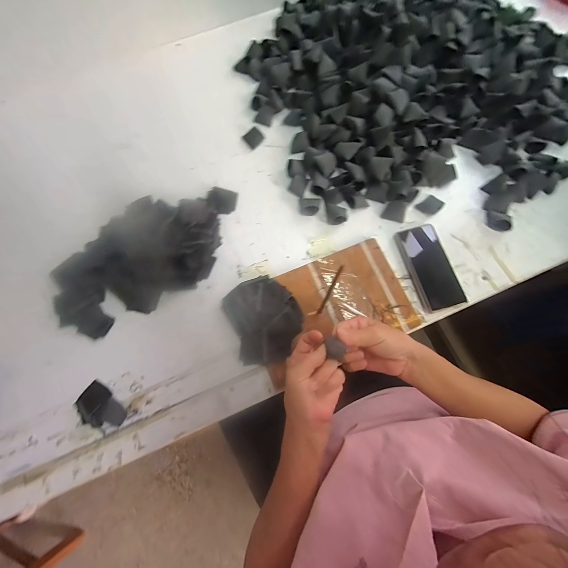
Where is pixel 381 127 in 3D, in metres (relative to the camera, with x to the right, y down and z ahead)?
(0.187, -0.300, 0.482)

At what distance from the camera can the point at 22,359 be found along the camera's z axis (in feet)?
1.49

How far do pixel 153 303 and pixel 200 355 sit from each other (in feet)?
0.42

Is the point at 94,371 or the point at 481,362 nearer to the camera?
the point at 94,371

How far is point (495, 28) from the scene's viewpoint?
1.701 feet

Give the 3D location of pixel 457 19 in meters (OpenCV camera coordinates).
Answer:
(0.351, -0.535, 0.510)

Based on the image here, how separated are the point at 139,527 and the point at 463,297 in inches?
56.54

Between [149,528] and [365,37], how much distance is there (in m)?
1.76

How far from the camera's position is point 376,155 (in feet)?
1.60

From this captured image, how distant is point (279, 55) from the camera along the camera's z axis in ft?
1.93

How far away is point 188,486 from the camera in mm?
1071

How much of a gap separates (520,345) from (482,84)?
0.70 metres

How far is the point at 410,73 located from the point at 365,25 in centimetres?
17.0

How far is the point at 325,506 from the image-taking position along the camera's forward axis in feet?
0.87

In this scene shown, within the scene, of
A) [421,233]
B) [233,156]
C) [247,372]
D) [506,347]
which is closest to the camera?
[247,372]

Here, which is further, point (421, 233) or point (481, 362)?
point (481, 362)

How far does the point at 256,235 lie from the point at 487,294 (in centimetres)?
43.6

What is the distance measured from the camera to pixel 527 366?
2.525 ft

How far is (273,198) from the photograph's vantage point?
1.691 ft

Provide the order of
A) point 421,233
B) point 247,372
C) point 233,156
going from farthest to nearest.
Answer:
1. point 233,156
2. point 421,233
3. point 247,372

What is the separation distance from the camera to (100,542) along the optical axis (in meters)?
1.14

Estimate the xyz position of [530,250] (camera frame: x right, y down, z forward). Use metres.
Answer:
(0.461, -0.062, 0.471)

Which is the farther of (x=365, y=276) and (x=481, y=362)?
(x=481, y=362)
